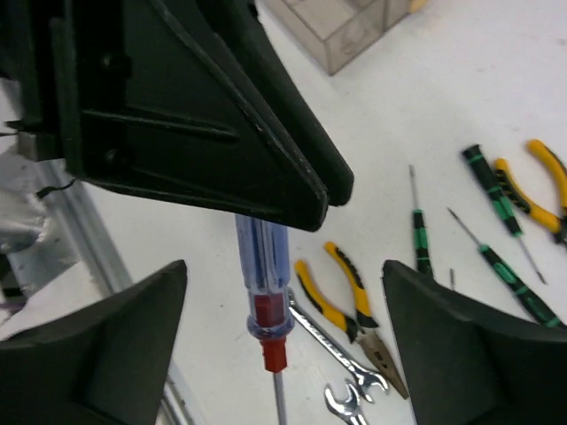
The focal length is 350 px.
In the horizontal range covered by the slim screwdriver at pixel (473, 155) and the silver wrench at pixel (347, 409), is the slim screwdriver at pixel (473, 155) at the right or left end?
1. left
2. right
2
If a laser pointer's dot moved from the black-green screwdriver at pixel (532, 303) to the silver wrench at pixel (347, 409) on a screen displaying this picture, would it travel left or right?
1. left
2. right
1
